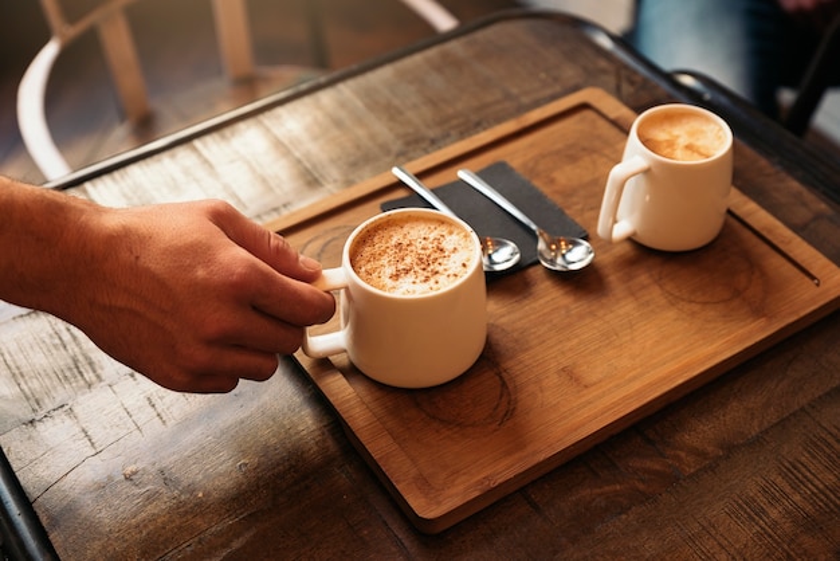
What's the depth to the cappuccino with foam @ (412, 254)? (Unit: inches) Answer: 36.0 inches
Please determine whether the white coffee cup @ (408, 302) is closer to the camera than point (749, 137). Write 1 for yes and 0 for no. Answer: 1
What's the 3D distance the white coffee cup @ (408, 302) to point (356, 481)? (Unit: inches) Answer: 4.7 inches
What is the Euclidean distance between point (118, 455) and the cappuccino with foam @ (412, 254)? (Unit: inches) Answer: 8.9 inches
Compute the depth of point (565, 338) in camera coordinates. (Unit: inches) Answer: 37.4 inches
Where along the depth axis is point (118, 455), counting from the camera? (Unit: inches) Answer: 35.9 inches
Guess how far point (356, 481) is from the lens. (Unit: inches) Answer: 35.2 inches
